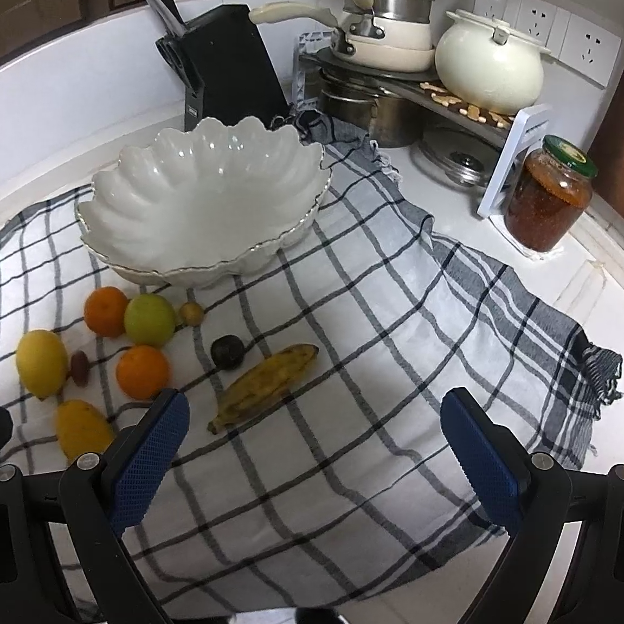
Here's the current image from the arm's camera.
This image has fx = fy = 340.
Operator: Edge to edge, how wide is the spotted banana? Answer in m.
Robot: around 0.033 m
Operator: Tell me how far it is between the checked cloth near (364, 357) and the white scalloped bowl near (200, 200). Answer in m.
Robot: around 0.278 m
